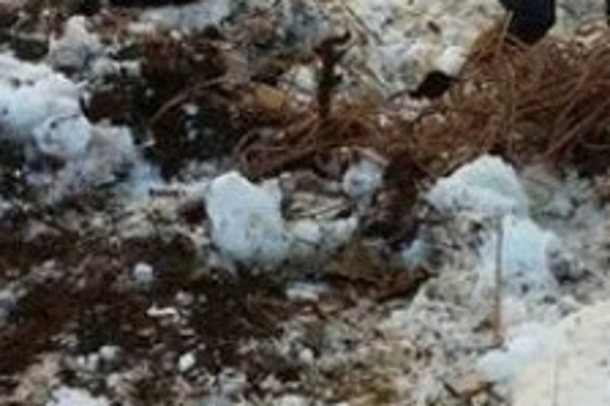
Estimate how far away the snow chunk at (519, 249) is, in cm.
284.8
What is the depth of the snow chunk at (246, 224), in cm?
291.2
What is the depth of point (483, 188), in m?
3.000
